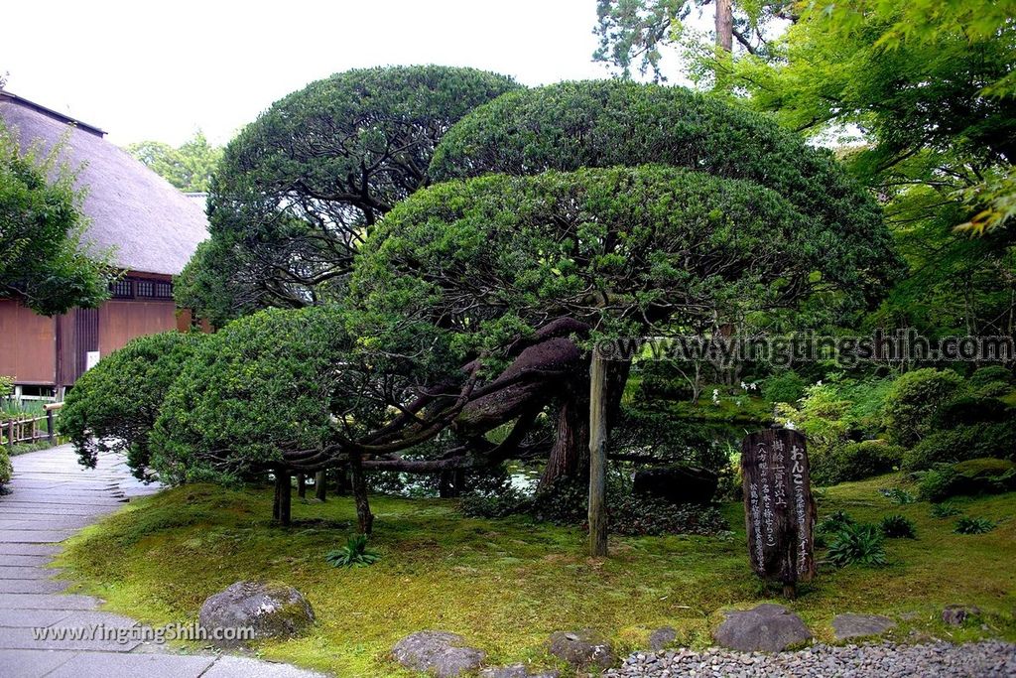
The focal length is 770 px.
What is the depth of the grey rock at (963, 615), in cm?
517.6
